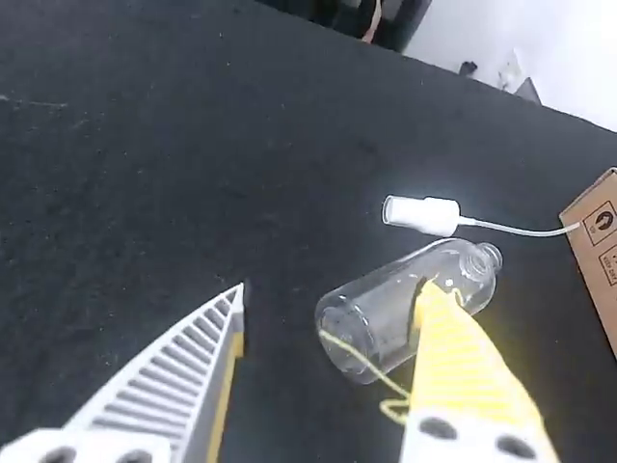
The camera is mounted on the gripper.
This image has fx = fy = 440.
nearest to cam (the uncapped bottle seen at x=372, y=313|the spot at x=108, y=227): The uncapped bottle seen at x=372, y=313
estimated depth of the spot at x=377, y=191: 11 in
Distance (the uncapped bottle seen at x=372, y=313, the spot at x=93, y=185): 6 in
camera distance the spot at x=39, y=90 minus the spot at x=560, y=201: -3 in
